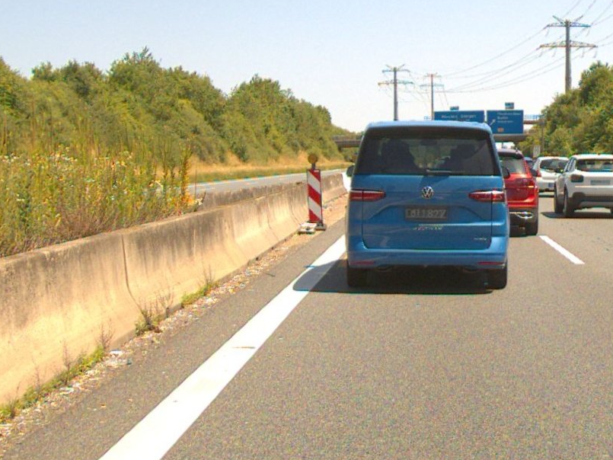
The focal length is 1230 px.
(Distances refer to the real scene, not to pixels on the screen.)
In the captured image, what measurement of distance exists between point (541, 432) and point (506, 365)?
2138 millimetres

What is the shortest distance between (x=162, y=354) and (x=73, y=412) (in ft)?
6.83

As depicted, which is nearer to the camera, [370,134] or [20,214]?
[20,214]

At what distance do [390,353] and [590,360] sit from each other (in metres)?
1.54

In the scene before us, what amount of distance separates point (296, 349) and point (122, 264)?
72.3 inches

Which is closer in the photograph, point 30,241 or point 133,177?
point 30,241

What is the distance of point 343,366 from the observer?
29.4ft

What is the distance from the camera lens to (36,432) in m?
6.94

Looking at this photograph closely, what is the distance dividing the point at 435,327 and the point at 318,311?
1.55m

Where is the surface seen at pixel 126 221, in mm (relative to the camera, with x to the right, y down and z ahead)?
(-1706, -90, 12098)

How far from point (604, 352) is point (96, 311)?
3.96 metres

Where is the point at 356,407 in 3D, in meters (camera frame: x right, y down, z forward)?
(0.31, 1.02, 7.55)

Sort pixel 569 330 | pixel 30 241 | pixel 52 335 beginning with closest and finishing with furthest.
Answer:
pixel 52 335
pixel 30 241
pixel 569 330

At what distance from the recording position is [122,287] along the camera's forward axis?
10.6 meters

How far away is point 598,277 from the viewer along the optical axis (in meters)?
15.2

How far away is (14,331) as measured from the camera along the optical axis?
796 centimetres

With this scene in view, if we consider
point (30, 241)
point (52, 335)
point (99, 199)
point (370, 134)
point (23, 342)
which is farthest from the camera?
point (370, 134)

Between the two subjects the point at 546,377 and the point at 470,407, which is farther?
the point at 546,377

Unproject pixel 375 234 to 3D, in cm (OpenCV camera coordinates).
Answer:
(76, 5, 1365)

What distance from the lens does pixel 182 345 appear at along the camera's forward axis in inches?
390

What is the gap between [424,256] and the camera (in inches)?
529

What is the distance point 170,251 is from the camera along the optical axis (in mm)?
12585

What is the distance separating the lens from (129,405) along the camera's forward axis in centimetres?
764
